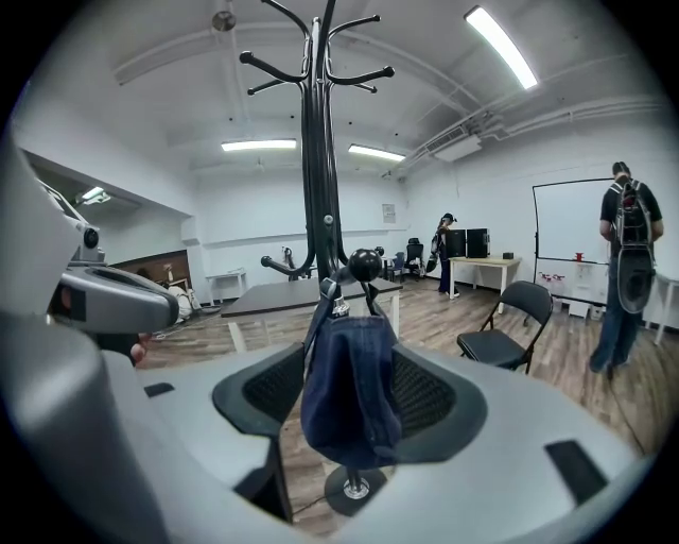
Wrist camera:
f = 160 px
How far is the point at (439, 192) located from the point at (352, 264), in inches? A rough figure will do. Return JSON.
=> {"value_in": 173}
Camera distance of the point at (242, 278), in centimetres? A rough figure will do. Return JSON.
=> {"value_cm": 332}
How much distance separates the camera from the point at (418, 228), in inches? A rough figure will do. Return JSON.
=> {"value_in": 163}
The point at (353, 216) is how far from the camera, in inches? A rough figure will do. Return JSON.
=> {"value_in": 159}
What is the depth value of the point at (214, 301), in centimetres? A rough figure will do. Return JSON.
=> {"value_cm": 318}
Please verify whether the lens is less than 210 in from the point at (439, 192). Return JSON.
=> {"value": true}
